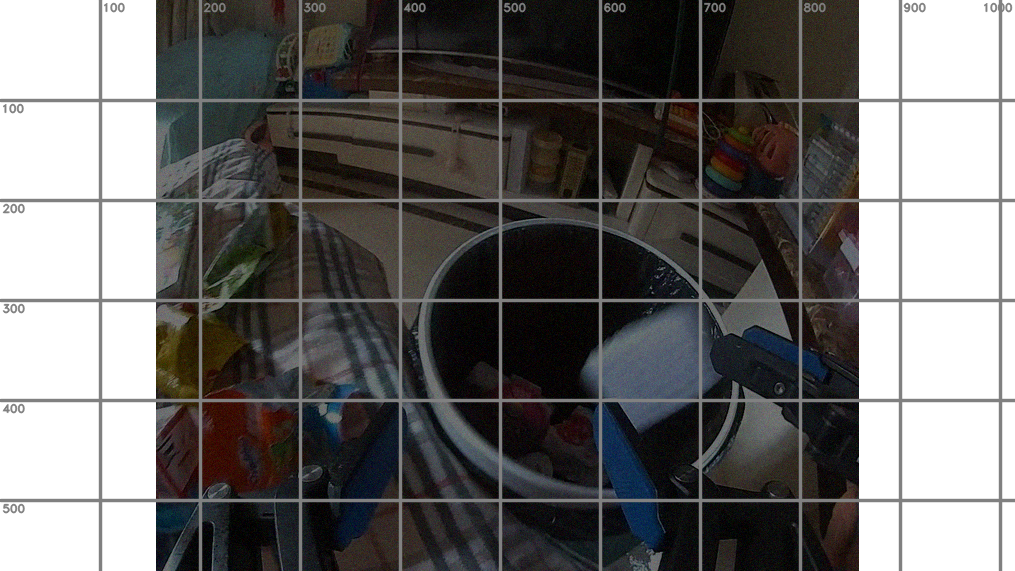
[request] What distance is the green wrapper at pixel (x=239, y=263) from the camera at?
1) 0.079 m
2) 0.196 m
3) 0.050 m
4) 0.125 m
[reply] 2
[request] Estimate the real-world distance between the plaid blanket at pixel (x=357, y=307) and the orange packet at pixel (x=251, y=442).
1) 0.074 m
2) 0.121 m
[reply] 2
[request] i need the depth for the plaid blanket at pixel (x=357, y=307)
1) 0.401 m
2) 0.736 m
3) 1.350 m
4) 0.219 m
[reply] 4
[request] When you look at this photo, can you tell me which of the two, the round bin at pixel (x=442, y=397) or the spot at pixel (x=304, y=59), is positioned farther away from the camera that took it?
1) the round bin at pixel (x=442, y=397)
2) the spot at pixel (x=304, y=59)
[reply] 2
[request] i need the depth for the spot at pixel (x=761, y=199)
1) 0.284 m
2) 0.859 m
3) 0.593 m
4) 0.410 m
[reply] 3
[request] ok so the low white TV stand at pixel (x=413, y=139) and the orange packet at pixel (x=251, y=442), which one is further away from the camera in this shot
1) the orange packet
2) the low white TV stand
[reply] 2
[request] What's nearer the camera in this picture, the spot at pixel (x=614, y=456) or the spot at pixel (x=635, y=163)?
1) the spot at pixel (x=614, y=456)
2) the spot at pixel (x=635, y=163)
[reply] 1
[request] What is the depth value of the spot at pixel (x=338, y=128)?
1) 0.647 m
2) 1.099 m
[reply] 2
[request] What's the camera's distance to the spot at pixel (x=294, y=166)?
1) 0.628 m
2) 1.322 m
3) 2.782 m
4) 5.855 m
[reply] 2
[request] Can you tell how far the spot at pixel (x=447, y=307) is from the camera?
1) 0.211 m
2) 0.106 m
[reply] 1
